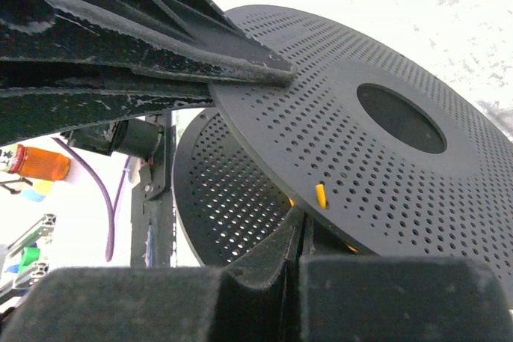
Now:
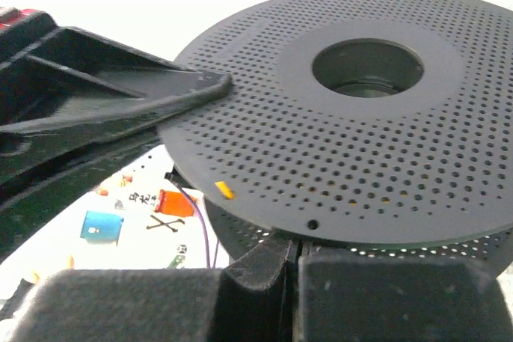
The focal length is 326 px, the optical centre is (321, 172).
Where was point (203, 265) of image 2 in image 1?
[87, 240]
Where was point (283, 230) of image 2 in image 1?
on the gripper
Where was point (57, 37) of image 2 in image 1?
out of view
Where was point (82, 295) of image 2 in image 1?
on the gripper
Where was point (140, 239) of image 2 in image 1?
out of view
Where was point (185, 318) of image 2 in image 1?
on the gripper
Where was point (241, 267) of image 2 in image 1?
on the gripper
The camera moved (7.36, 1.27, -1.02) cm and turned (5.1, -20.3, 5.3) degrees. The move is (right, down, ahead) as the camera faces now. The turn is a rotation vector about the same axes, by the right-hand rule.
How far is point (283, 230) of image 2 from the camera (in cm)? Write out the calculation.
Match in image 1: it moves with the camera, so can't triangulate
Depth by eye ≈ 10.0 cm
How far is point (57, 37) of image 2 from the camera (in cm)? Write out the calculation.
Match in image 1: out of view, so can't triangulate
Depth by eye ≈ 14.1 cm
